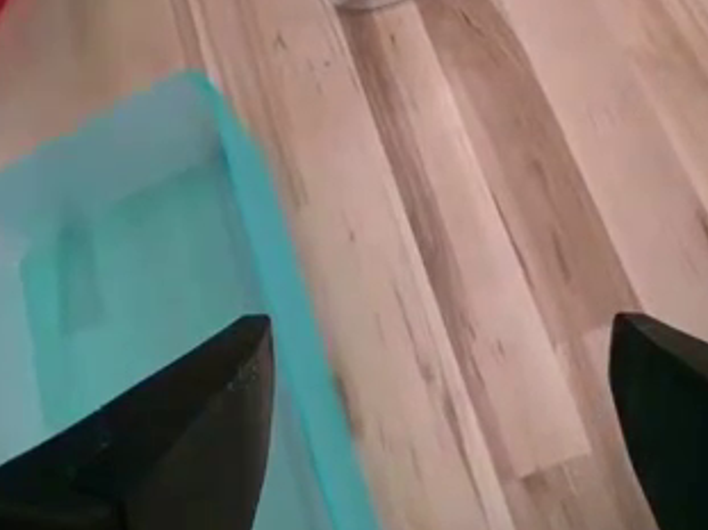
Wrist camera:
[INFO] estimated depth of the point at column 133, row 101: 14.7 in
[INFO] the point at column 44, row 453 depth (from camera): 2.7 in
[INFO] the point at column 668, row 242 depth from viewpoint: 13.1 in
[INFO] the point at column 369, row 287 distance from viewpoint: 14.9 in
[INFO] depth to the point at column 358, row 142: 15.8 in
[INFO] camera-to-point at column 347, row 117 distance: 16.0 in
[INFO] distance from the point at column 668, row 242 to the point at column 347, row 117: 7.1 in
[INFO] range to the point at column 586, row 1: 14.7 in
